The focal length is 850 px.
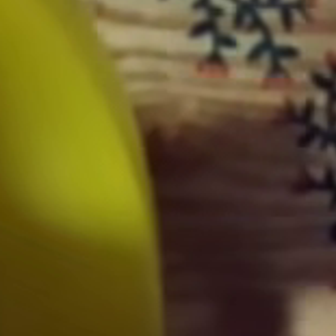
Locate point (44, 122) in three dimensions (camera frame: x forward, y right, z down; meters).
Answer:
(0.102, -0.015, -0.006)

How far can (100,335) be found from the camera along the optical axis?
0.108 metres

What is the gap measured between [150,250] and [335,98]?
5.1 centimetres

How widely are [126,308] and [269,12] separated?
5.5 cm

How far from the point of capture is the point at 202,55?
0.439ft

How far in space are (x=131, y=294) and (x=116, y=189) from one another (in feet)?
0.045

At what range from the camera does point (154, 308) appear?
0.365 ft

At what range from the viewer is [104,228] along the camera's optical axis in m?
0.105

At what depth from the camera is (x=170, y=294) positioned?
149mm

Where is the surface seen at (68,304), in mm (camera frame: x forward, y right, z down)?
(106, -13, 17)

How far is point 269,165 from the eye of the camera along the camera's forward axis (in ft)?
0.473

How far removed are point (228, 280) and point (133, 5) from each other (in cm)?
5.3

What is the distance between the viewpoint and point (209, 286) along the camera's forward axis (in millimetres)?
150

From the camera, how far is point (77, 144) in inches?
4.06

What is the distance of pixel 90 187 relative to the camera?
10.4 cm

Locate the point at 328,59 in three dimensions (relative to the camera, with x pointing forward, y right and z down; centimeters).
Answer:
(14.1, 2.7, -1.8)
